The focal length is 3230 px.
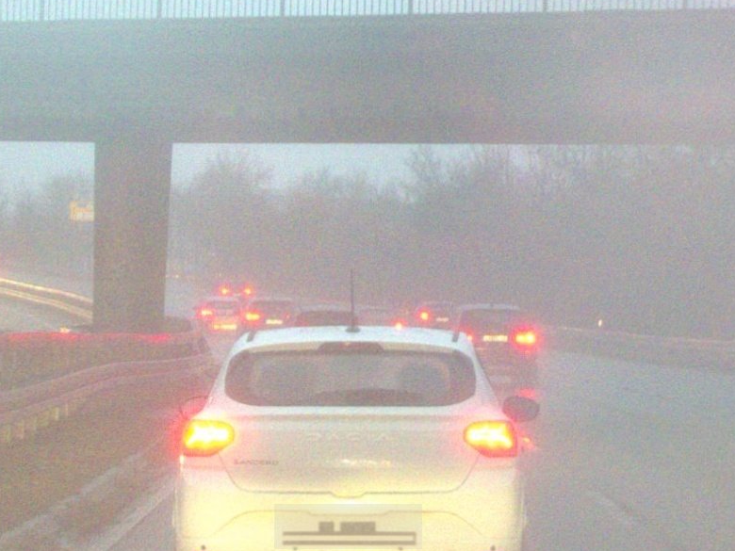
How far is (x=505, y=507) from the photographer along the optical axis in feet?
47.7

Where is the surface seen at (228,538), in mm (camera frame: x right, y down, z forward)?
(-623, 1174, 14534)

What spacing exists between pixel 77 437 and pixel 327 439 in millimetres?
1117

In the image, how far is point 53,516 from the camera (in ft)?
47.8

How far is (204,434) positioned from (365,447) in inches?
28.9

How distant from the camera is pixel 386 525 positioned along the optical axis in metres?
14.5

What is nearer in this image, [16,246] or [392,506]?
[16,246]

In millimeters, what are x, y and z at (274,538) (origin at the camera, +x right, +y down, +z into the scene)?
(-418, 1171, 14498)

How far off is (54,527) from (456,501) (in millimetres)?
1814

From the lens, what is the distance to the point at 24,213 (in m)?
12.6

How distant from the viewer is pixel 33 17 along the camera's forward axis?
12667 mm

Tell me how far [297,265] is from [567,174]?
1286 millimetres

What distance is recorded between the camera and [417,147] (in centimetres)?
1453

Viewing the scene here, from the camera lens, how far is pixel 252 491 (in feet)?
47.7

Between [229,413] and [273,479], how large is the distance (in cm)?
37

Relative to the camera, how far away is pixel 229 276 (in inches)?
577

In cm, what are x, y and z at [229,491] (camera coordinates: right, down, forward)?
(-62, 97, 1457)

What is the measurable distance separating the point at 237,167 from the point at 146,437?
127cm

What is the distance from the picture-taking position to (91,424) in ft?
47.4

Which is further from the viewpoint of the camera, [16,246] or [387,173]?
[387,173]
